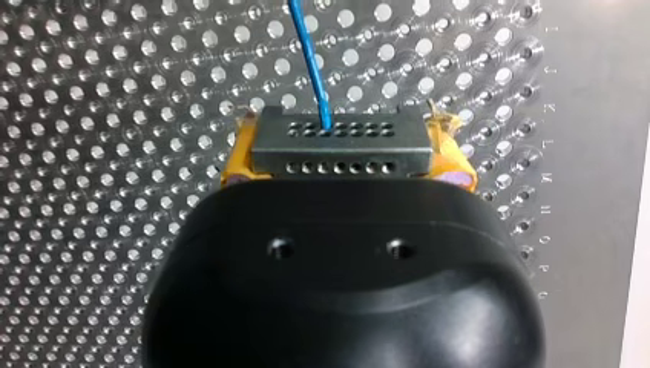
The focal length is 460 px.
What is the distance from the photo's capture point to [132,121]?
0.989 feet

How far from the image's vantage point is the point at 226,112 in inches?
11.33

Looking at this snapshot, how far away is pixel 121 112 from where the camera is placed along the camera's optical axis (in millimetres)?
300

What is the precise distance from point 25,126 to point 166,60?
0.122m

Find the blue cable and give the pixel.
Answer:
(308,52)

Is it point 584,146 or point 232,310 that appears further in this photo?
point 584,146

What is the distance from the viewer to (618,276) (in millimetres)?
281

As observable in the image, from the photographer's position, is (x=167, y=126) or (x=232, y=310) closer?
(x=232, y=310)

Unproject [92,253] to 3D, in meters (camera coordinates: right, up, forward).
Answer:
(-0.178, -0.050, 0.355)

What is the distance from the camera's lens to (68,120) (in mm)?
310

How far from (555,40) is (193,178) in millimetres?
230

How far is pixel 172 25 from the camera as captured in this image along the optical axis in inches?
10.67

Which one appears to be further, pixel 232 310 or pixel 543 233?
pixel 543 233

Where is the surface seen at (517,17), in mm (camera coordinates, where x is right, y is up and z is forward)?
(99, 87, 236)

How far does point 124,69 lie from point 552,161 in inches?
10.30

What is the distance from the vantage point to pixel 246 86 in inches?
10.93

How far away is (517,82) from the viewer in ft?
0.814

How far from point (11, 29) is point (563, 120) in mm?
338
